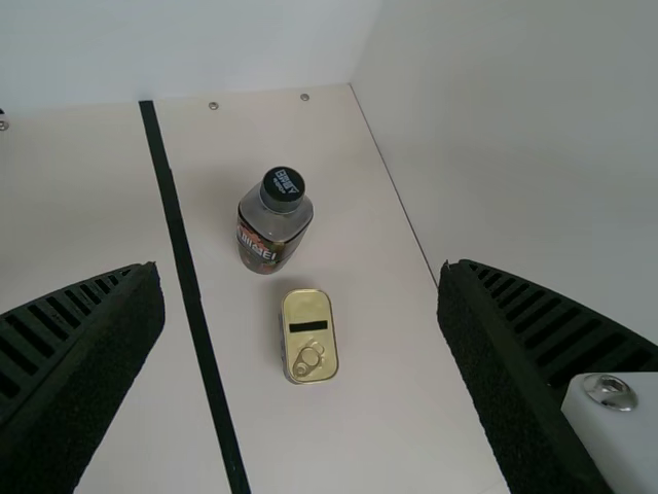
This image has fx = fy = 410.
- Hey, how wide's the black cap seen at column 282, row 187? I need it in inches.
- I'd estimate 1.5 in.
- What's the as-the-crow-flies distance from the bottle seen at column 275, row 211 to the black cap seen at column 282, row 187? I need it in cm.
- They're about 2.3 cm apart.
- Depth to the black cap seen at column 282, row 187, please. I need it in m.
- Depth: 0.365 m.
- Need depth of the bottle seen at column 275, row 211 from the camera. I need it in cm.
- The depth is 37.2 cm.
